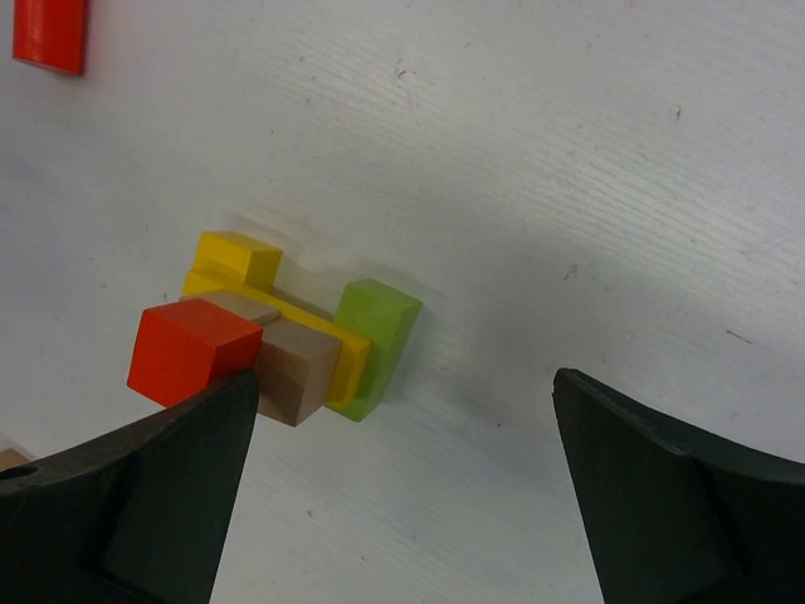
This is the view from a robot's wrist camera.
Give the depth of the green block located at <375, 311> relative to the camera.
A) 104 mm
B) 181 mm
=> B
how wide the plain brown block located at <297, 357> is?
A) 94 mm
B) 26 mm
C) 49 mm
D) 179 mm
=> B
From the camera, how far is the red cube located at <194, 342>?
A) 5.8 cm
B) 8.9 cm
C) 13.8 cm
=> C
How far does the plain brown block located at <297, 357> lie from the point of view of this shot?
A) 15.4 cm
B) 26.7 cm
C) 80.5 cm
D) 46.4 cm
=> A
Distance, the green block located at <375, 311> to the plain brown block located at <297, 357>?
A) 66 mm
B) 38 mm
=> B
